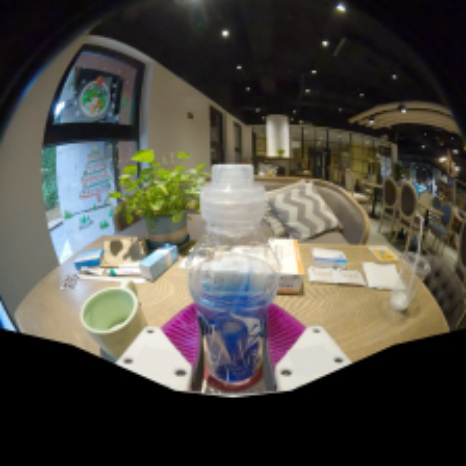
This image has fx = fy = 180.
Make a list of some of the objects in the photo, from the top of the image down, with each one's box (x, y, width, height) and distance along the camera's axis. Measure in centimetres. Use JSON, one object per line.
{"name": "green potted plant", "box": [108, 150, 100, 100], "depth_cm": 43.0}
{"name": "wooden chair", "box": [345, 169, 23, 35], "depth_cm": 306.6}
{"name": "gray sofa", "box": [254, 177, 116, 66], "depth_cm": 98.7}
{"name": "gray zigzag cushion", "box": [268, 183, 73, 56], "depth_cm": 113.3}
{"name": "white and orange box", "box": [268, 237, 36, 58], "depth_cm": 40.2}
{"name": "blue and white box", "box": [139, 243, 40, 38], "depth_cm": 38.8}
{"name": "blue and white box", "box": [312, 248, 35, 22], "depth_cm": 41.8}
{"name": "blue and white box", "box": [75, 250, 29, 20], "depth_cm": 40.1}
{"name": "toothpaste tube", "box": [108, 266, 33, 11], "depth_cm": 39.8}
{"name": "light green mug", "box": [81, 281, 67, 79], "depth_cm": 22.5}

